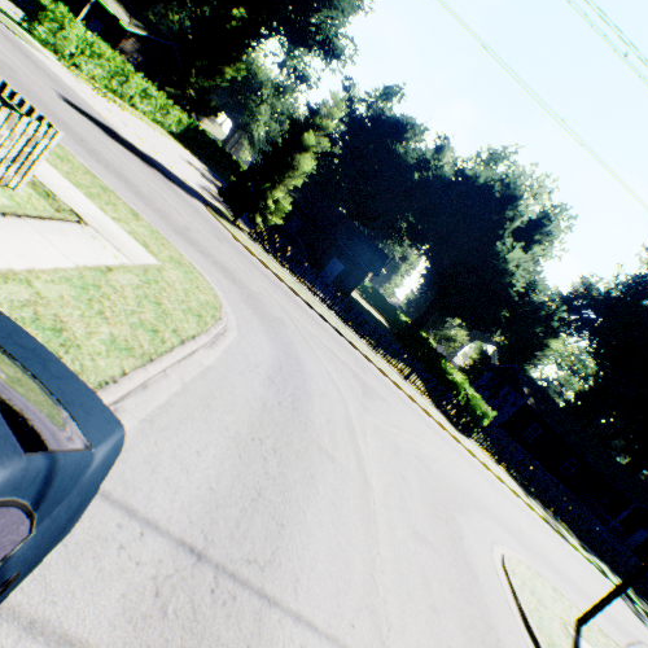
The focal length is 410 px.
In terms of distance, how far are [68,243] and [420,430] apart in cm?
1356

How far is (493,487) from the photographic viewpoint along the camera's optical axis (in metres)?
18.2

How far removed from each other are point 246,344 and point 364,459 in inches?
147

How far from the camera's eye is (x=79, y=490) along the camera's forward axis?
2.36 metres

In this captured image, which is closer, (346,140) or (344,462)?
(344,462)

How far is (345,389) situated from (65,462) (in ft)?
36.1

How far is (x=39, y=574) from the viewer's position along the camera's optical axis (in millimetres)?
2976

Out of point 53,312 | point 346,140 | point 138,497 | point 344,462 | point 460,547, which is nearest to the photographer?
point 138,497

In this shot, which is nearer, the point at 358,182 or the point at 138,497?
the point at 138,497

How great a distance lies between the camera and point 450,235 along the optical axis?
129ft

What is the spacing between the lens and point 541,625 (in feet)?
29.5

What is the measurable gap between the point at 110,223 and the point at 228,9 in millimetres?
43901

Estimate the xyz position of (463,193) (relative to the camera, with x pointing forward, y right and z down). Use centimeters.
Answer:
(3853, 1319, -1231)

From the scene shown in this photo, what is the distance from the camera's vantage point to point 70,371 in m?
2.97

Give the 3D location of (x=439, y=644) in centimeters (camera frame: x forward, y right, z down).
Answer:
(583, 163, 446)

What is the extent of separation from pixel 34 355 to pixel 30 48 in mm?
24574

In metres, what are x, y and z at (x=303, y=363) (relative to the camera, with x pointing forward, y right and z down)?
(11.76, -0.54, 1.10)

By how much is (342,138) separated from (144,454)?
5788 cm

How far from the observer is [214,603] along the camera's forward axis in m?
3.79

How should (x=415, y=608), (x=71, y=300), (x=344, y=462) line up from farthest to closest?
(x=344, y=462) → (x=415, y=608) → (x=71, y=300)

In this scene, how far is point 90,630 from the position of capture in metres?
2.93

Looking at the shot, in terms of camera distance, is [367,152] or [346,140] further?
[346,140]

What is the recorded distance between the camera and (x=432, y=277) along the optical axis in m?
49.2
